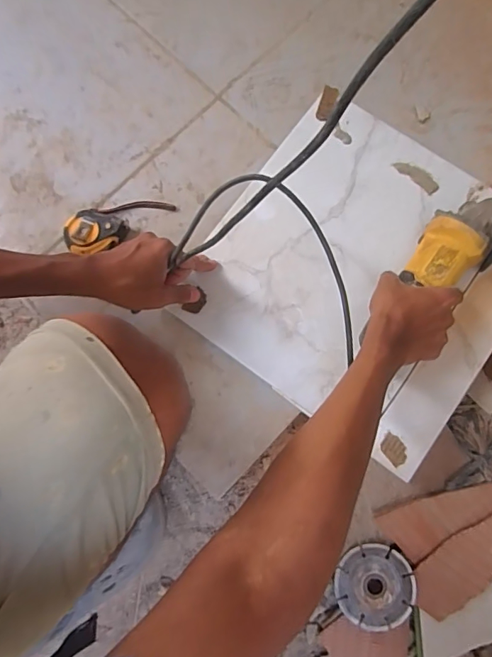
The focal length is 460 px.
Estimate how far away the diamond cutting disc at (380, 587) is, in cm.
56.5
